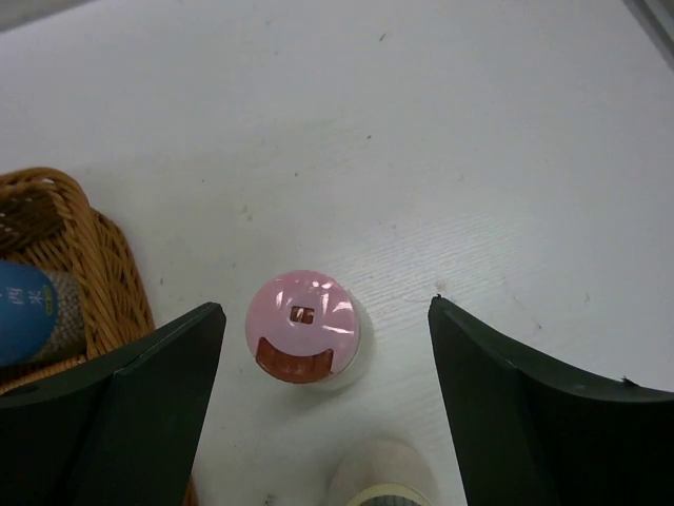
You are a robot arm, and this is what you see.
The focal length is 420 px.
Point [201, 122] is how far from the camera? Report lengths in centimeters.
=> 32.2cm
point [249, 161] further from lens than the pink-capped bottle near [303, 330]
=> yes
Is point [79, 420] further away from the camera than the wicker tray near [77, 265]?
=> no
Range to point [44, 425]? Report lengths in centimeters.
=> 6.0cm
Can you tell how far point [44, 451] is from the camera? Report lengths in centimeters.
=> 6.0cm
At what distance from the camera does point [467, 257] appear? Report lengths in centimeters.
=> 28.1cm
